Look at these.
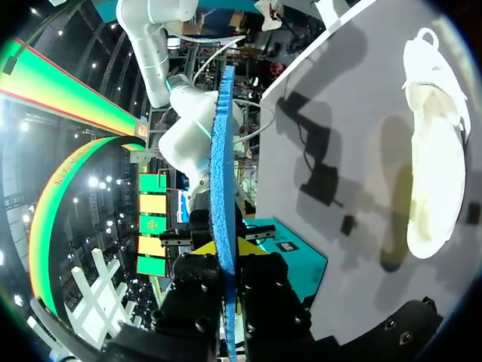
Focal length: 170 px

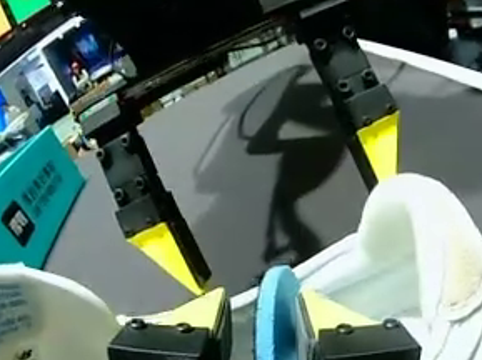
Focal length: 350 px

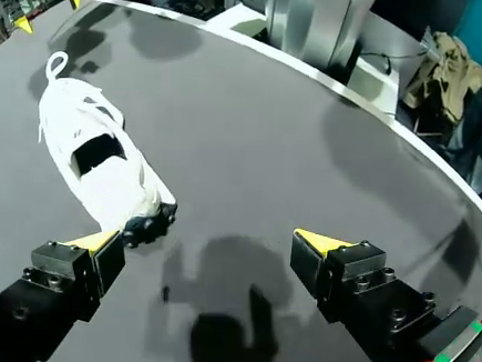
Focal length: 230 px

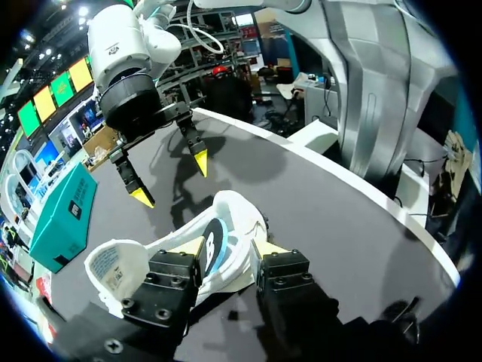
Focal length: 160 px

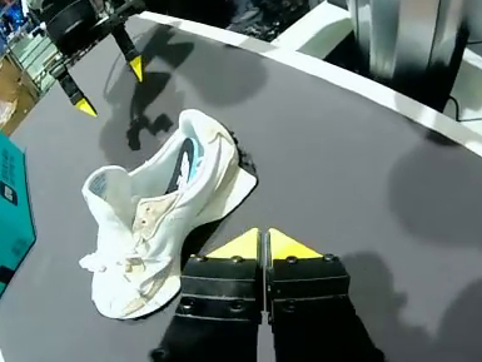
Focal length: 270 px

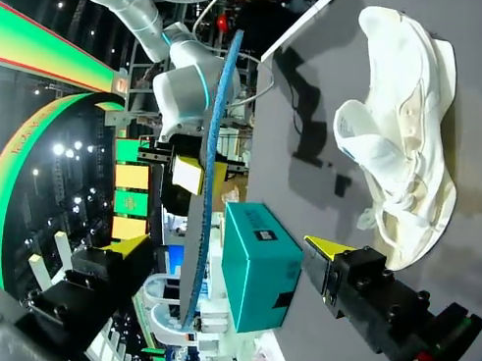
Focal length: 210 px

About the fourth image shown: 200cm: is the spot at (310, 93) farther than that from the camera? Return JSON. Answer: {"estimate": false}
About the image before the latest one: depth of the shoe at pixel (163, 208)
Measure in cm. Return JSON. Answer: {"estimate_cm": 26}
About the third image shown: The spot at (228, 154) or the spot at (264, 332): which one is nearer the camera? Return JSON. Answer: {"estimate": "spot at (264, 332)"}
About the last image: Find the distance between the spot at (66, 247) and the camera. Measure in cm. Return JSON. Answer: {"estimate_cm": 410}
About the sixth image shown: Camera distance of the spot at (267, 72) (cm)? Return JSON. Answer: {"estimate_cm": 78}
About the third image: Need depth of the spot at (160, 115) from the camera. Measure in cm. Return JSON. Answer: {"estimate_cm": 32}
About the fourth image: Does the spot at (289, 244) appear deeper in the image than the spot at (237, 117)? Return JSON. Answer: {"estimate": false}
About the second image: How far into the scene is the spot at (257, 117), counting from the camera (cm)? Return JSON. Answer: {"estimate_cm": 54}
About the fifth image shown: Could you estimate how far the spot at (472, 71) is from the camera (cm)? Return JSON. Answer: {"estimate_cm": 53}
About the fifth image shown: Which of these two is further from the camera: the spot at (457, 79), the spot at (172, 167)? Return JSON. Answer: {"estimate": "spot at (457, 79)"}
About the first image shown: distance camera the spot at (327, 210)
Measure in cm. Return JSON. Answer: {"estimate_cm": 38}
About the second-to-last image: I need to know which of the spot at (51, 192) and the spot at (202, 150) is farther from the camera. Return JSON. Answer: {"estimate": "spot at (51, 192)"}
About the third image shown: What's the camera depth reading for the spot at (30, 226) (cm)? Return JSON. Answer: {"estimate_cm": 22}
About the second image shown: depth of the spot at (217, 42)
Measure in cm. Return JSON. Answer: {"estimate_cm": 14}
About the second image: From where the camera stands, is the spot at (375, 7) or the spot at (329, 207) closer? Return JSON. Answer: {"estimate": "spot at (329, 207)"}
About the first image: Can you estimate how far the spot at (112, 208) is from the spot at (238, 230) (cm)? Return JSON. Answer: {"estimate_cm": 662}
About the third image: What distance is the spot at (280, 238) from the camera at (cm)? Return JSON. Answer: {"estimate_cm": 26}
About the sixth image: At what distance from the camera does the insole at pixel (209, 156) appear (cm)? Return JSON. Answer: {"estimate_cm": 13}
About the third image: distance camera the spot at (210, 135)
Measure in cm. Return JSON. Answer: {"estimate_cm": 31}
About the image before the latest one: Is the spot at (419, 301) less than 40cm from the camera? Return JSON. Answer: {"estimate": true}
